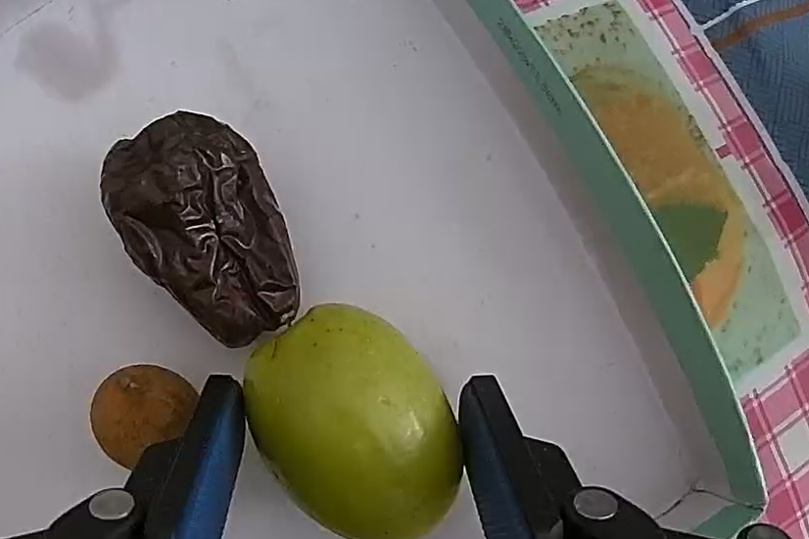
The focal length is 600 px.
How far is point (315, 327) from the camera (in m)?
0.11
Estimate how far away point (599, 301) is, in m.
0.14
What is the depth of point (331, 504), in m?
0.10
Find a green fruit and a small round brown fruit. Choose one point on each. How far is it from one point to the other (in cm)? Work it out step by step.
Green fruit: pixel (347, 411), depth ~ 10.3 cm
Small round brown fruit: pixel (140, 406), depth ~ 12.2 cm
Offset across the image ~ 4.5 cm
Depth offset = 12.2 - 10.3 = 1.9 cm
Total distance = sqrt(offset across the image**2 + depth offset**2) = sqrt(4.5**2 + 1.9**2) = 4.9 cm
